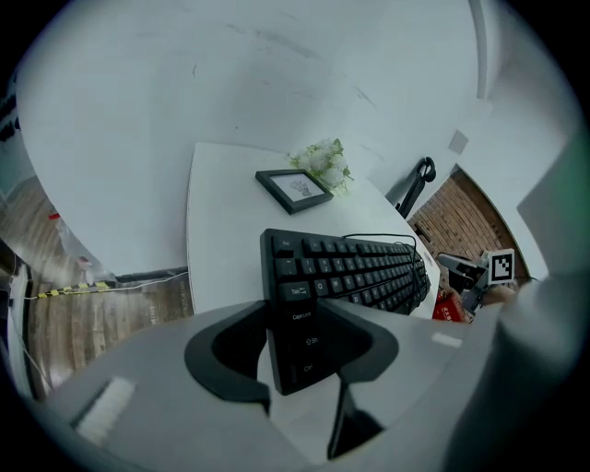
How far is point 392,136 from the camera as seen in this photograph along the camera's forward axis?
511mm

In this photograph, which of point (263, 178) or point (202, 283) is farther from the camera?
point (263, 178)

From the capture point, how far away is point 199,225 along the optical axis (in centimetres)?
15.5

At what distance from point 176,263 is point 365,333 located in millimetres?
810

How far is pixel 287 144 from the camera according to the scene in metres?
0.382

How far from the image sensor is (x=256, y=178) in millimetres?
255

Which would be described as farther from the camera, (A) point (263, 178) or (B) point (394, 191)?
(B) point (394, 191)

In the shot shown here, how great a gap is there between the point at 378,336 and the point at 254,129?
1.441 ft

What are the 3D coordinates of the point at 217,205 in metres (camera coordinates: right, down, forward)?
(-0.113, -0.042, 0.185)

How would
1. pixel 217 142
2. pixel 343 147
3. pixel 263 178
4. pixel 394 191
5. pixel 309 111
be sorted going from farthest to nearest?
pixel 394 191 → pixel 343 147 → pixel 309 111 → pixel 217 142 → pixel 263 178

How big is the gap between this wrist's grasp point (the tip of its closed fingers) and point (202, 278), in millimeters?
102

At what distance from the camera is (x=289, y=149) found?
400 mm

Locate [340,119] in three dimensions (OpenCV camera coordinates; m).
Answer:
(0.152, -0.380, 0.370)

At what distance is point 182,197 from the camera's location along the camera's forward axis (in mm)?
355

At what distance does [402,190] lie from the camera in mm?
1076

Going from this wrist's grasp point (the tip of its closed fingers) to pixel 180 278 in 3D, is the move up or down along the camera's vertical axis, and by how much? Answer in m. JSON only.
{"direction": "down", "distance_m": 0.231}

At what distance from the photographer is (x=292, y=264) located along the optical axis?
4.31 inches

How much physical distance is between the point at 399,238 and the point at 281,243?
471 millimetres

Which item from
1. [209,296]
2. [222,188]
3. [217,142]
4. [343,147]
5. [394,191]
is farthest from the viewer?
[394,191]

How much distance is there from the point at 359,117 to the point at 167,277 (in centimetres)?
120.5

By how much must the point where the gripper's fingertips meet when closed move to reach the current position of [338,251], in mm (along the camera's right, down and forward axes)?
(34, -37, 17)

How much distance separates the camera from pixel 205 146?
266mm

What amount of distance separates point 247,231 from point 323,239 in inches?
4.15

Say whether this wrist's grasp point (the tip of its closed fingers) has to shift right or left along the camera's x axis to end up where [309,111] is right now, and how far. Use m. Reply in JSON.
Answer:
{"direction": "right", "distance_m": 0.034}

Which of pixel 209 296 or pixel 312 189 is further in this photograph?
pixel 312 189

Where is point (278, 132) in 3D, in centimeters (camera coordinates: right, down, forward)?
(-4.4, -28.8, 34.1)

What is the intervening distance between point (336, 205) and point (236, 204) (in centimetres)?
23.9
